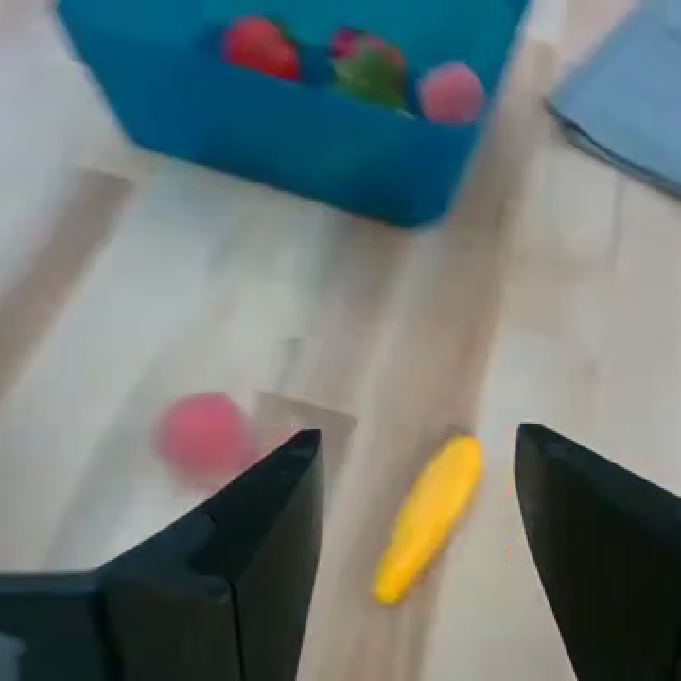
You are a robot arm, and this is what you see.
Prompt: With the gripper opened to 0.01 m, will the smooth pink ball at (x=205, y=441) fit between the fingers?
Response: No

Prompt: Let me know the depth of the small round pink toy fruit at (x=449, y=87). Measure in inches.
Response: 11.4

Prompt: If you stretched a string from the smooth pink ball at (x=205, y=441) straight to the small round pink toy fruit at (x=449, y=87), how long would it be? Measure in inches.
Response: 7.9

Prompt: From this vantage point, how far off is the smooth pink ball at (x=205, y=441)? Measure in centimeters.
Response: 20.3

